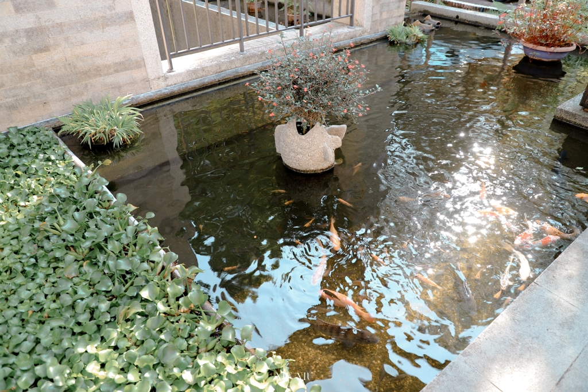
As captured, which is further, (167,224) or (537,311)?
(167,224)

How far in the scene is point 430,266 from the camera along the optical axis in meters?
3.69

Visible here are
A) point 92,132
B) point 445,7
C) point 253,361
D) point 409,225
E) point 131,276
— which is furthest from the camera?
point 445,7

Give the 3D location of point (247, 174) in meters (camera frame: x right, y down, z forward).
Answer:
(-0.56, -0.27, 5.03)

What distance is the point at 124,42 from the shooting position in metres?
6.25

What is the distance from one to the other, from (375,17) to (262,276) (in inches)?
321

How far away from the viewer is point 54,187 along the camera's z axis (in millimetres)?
3938

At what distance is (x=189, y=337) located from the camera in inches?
102

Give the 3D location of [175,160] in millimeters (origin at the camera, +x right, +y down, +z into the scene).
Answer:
(-1527, -451, 5309)

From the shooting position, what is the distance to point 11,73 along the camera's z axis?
550 cm

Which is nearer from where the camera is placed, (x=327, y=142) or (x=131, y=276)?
(x=131, y=276)

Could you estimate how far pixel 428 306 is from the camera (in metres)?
3.32

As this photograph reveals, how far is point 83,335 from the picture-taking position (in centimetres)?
256

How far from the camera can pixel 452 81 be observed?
7.44m

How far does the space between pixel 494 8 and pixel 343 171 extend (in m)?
8.71

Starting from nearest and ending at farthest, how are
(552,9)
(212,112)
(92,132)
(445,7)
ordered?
(92,132) → (212,112) → (552,9) → (445,7)

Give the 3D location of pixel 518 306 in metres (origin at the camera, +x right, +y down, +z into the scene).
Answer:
(1.70, 0.84, 3.11)

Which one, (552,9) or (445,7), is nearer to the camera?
(552,9)

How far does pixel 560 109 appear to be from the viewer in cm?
604

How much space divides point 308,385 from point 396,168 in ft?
9.98

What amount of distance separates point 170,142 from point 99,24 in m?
2.04

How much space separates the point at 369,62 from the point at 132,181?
563cm

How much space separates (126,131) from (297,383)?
14.8 feet
